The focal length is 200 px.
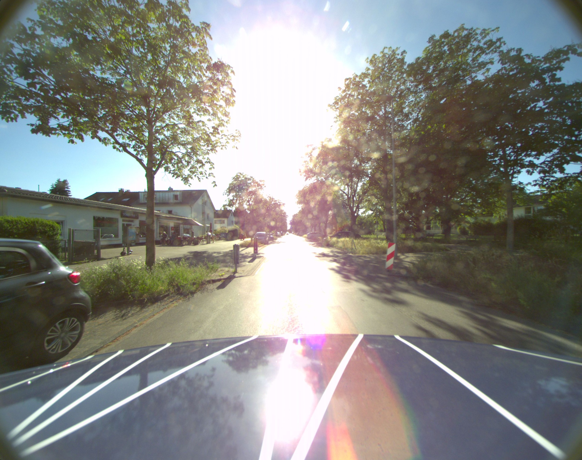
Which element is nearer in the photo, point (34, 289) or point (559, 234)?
point (34, 289)

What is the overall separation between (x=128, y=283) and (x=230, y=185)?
19.0 metres

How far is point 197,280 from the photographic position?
584 cm

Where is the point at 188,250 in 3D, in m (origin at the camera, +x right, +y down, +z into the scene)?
(-8.53, 1.53, 16.91)

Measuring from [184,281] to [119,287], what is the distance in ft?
5.55

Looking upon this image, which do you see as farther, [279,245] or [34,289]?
[279,245]

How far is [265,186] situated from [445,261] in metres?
18.2

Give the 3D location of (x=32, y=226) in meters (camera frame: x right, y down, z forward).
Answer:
(-10.11, -0.23, 7.96)

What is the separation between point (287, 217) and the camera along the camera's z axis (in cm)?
7390

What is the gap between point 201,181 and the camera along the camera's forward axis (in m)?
9.22

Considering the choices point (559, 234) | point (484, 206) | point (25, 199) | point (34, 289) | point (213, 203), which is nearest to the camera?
point (34, 289)

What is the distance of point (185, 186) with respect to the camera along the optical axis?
9383 millimetres

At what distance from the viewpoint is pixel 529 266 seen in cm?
552

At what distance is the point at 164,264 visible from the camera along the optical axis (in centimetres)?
611

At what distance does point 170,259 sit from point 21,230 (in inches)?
214

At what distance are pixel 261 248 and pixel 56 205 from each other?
14623 millimetres

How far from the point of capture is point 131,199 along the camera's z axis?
38039mm

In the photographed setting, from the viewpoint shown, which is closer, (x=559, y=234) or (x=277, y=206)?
(x=559, y=234)

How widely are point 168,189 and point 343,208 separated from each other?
109ft

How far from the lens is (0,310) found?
2.06 metres

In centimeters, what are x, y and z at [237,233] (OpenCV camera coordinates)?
(-989, 11, 3676)

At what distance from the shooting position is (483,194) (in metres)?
21.1

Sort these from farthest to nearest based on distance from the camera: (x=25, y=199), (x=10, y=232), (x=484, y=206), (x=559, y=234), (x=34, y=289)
1. (x=484, y=206)
2. (x=559, y=234)
3. (x=25, y=199)
4. (x=10, y=232)
5. (x=34, y=289)
